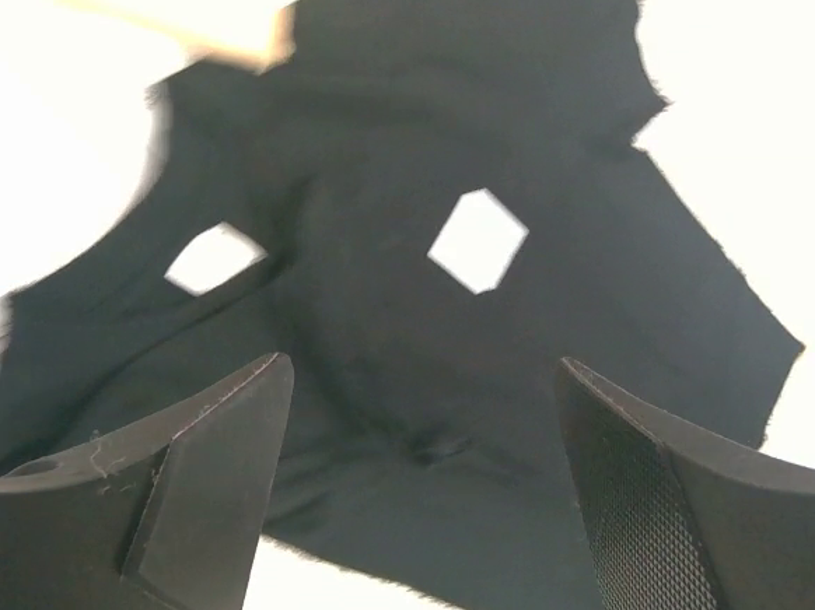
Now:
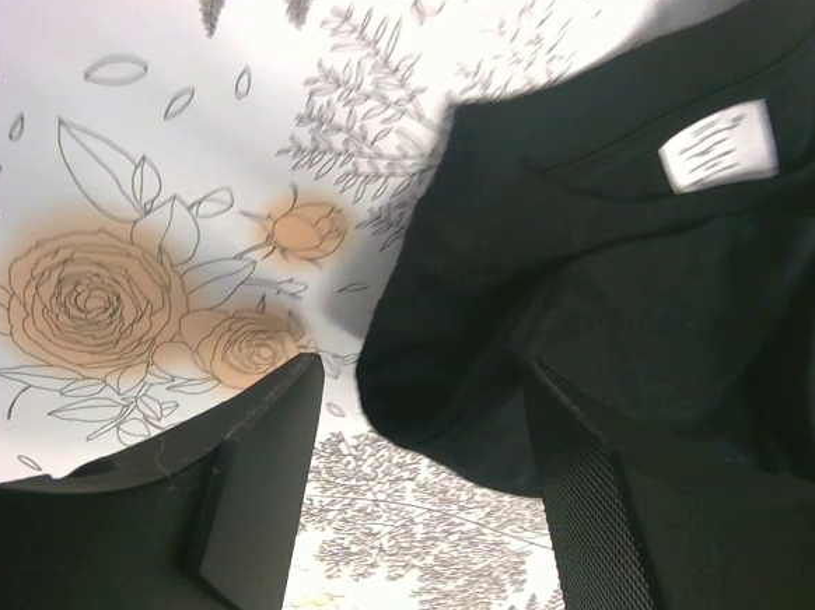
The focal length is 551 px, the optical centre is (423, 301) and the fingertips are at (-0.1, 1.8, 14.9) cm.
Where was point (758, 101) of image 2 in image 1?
[220, 223]
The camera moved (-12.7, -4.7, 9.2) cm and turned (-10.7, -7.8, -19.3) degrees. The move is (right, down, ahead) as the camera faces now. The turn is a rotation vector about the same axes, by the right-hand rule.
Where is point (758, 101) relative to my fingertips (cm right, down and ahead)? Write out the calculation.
Same point in image 1: (220, 223)
Lens distortion: small
With the camera's turn undone = (220, 223) rotated by (10.7, 7.8, 19.3) degrees = (346, 68)
Shift in x = 346 − 758 = -412 px
Pixels from centre = 346 − 423 = -77 px
Depth = (focal length × move right − pixels from centre × move ahead) ÷ shift = (551 × (-12.7) − (-77) × 9.2) ÷ (-412) = (-6997.7 − (-708.4)) ÷ (-412) = -6289.3 ÷ (-412) = 15.3 cm
Right of the camera ≈ 9.5 cm
Down from the camera ≈ -5.7 cm
From the fingertips = (right, down, depth) − fingertips = (9.5, -5.7, 15.3) − (-0.1, 1.8, 14.9) = (9.6, -7.5, 0.4) cm
Would the fingertips close on that exact spot? no
